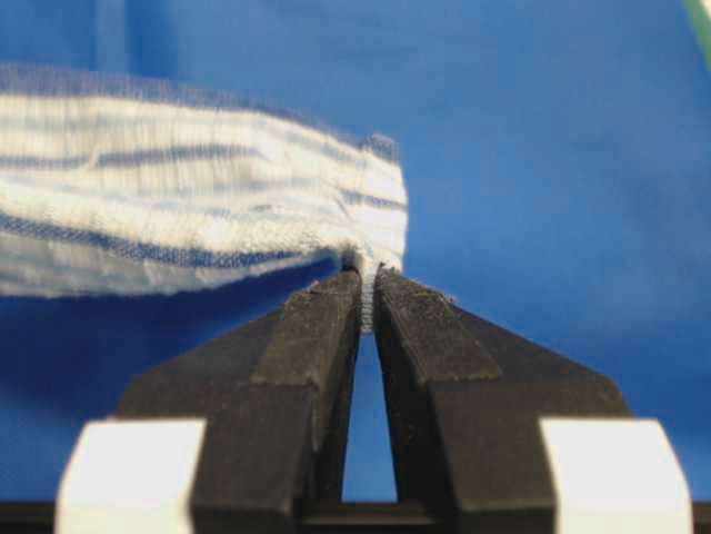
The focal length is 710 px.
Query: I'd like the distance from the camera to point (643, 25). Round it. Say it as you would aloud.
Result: Thirty-one centimetres
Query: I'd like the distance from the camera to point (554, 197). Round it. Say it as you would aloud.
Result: Twenty-eight centimetres
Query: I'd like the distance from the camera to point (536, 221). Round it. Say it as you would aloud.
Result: Twenty-seven centimetres
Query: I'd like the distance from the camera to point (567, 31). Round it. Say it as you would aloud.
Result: Thirty centimetres
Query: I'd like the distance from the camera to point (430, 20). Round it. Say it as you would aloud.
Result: Twenty-nine centimetres
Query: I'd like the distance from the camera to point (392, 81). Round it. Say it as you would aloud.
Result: Twenty-eight centimetres
